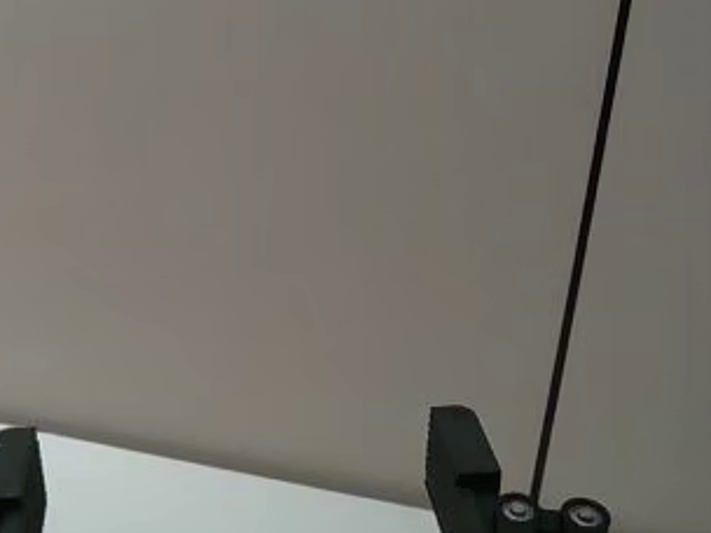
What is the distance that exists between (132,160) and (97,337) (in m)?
0.105

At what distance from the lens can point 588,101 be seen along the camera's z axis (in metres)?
0.427

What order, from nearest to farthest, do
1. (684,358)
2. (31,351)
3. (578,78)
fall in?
(578,78) → (684,358) → (31,351)

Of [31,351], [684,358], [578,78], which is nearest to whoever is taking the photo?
[578,78]

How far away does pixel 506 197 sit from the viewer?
446 millimetres

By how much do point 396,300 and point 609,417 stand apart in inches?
4.63

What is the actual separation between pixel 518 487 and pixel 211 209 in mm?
212

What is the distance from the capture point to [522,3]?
416mm

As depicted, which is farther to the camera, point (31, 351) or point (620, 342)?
point (31, 351)

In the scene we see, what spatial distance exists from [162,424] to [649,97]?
11.80 inches

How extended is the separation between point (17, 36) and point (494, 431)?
1.036ft

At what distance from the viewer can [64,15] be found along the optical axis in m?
0.439

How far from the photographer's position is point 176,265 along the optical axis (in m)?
0.477

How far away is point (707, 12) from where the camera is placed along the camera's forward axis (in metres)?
0.410

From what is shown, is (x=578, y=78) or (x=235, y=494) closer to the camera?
(x=578, y=78)

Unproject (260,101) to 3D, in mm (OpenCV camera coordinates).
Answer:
(-46, -80, 443)

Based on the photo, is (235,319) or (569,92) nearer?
(569,92)

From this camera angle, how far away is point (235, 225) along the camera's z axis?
18.34 inches

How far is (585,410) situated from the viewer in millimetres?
477

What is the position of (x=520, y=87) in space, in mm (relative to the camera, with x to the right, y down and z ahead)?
(74, -82, 428)

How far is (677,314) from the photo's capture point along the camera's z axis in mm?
456

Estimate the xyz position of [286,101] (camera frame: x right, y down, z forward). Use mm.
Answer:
(-34, -80, 441)

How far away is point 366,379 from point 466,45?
0.176 meters
